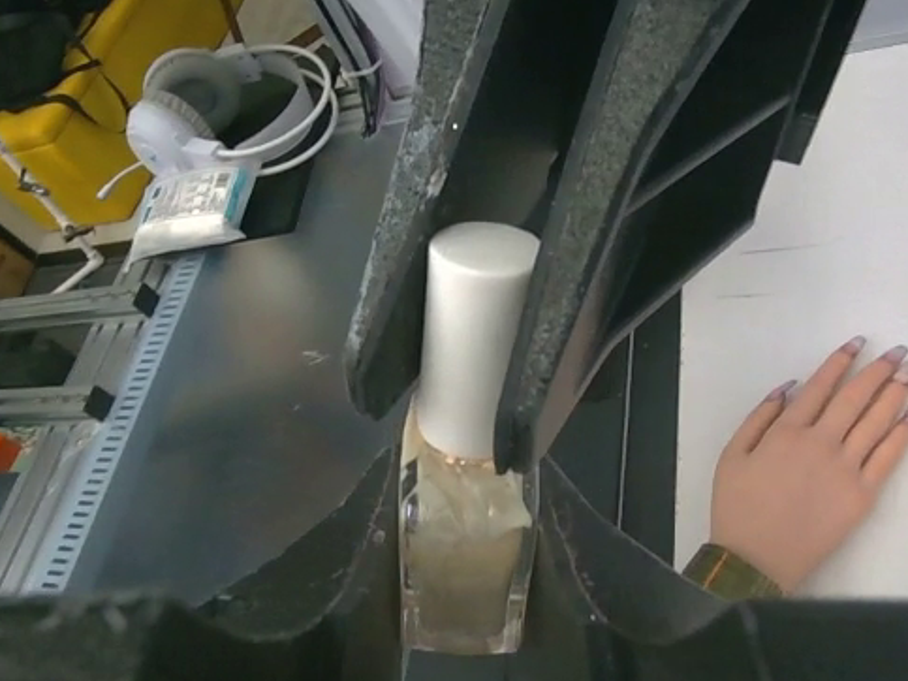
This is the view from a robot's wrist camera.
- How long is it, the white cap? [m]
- Probably 0.033 metres.
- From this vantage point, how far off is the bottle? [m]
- The camera is 0.106 metres from the bottle.
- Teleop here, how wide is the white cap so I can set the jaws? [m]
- Maybe 0.012 metres.
